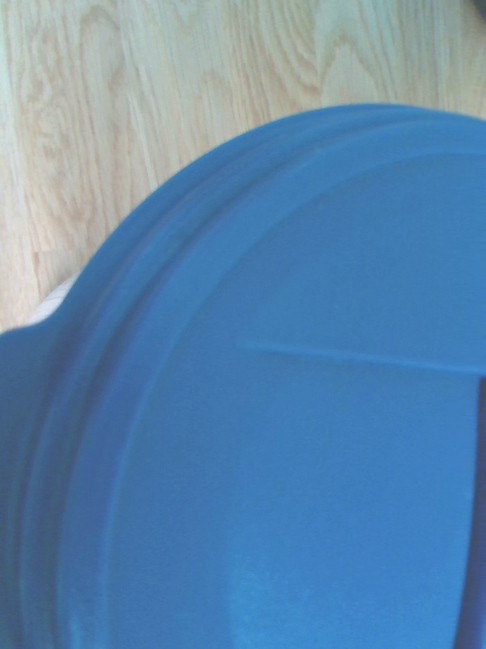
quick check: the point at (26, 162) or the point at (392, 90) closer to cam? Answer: The point at (26, 162) is closer to the camera.
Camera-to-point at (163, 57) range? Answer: 27.5 centimetres.
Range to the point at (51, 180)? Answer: 25.8 centimetres or so.
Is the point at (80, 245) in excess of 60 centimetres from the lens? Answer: no
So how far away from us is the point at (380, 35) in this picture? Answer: 32.3 centimetres from the camera.
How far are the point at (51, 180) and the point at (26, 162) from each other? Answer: Around 1.2 centimetres, point to point.
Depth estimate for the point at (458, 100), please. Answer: 34.6 centimetres.
